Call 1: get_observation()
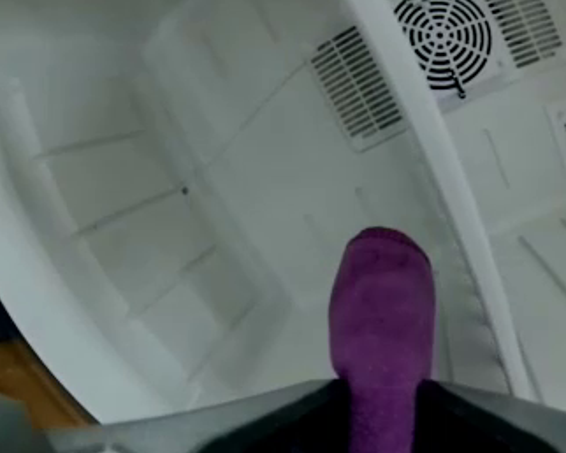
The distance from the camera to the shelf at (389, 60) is 0.05m.
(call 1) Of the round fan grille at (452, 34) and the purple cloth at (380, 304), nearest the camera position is the purple cloth.
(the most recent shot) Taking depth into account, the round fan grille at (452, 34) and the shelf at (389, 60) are 0.17m apart.
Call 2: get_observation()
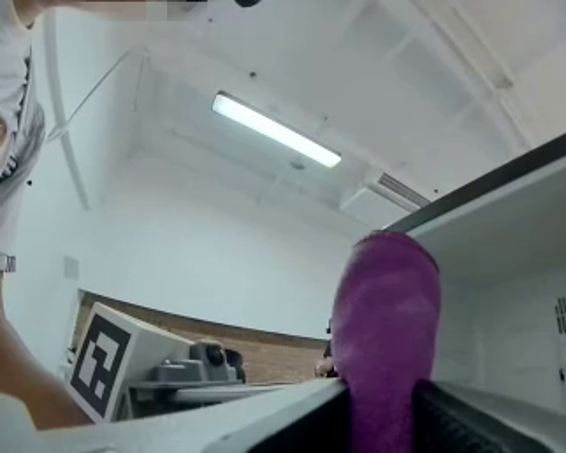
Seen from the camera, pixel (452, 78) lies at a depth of 1.94m.
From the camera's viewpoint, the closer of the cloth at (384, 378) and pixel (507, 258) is the cloth at (384, 378).
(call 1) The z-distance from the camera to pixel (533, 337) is 0.08m.
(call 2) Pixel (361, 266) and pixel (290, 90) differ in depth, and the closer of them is pixel (361, 266).
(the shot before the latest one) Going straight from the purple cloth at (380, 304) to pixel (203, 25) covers 0.30m.
